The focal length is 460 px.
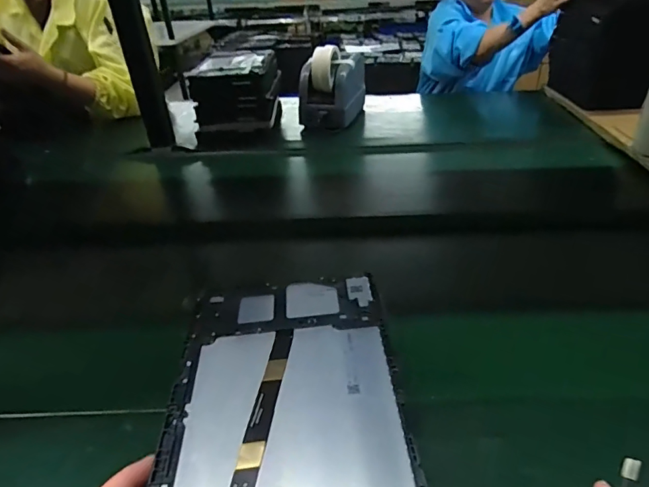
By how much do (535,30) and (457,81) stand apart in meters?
0.24

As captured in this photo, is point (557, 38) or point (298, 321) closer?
point (298, 321)

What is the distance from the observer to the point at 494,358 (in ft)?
1.65

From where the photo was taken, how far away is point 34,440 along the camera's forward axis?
1.355 ft

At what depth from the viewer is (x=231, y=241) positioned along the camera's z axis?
2.853 feet

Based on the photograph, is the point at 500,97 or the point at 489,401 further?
the point at 500,97

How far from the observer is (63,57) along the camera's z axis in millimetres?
1192

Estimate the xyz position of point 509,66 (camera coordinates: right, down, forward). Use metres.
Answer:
(0.527, -0.504, 1.275)

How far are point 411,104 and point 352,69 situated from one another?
27.6 cm

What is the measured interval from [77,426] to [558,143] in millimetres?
1000

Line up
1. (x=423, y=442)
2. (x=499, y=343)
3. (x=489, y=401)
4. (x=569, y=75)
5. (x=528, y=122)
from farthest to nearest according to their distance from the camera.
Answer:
(x=528, y=122), (x=569, y=75), (x=499, y=343), (x=489, y=401), (x=423, y=442)

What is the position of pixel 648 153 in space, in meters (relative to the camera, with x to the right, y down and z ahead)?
(0.547, -0.153, 0.738)

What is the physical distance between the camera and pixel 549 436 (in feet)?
1.22

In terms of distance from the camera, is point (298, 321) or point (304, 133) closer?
point (298, 321)

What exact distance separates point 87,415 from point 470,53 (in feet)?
3.64

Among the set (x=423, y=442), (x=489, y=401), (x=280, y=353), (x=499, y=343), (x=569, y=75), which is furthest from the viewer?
(x=569, y=75)

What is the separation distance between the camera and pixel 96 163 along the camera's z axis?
117.7 cm

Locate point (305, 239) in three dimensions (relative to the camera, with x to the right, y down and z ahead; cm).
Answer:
(-3.5, -0.8, 90.4)

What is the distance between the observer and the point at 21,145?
3.166 ft

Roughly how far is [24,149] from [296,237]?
0.57 m

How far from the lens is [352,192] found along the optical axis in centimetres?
112.8

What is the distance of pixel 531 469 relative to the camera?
35.3cm

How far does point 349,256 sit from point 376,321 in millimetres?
582
